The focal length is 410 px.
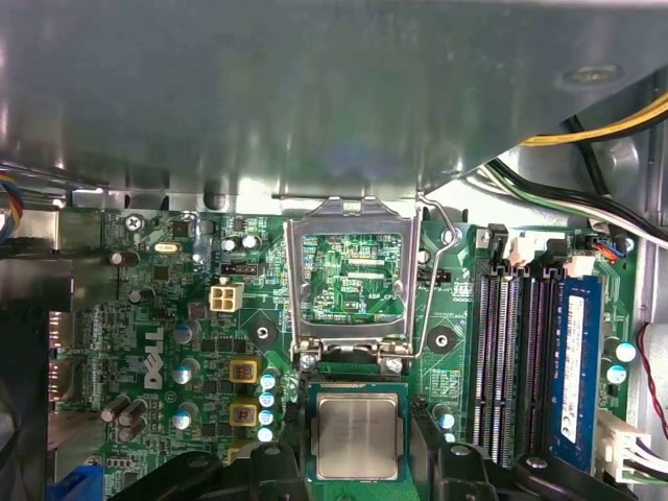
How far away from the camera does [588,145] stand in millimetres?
178

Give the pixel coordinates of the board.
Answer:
(177, 314)

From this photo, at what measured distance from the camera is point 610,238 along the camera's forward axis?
168mm

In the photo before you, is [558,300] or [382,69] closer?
[382,69]

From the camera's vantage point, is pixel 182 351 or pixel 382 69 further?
pixel 182 351

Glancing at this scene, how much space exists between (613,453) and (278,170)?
16.0 cm

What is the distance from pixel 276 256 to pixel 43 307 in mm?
83

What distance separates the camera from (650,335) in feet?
0.589

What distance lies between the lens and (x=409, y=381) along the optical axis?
174 mm

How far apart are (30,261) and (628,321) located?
0.234m

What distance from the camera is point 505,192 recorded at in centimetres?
17.9

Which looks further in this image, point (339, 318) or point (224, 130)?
point (339, 318)

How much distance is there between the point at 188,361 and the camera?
0.572 ft

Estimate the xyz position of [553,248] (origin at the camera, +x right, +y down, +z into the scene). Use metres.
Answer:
(0.082, -0.003, 0.153)

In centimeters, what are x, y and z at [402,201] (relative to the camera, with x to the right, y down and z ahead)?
(2.9, -2.3, 17.9)

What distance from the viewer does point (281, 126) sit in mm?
70

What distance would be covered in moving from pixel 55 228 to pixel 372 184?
0.114 metres

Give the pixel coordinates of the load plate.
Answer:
[349, 207]

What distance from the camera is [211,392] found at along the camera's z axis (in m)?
0.174
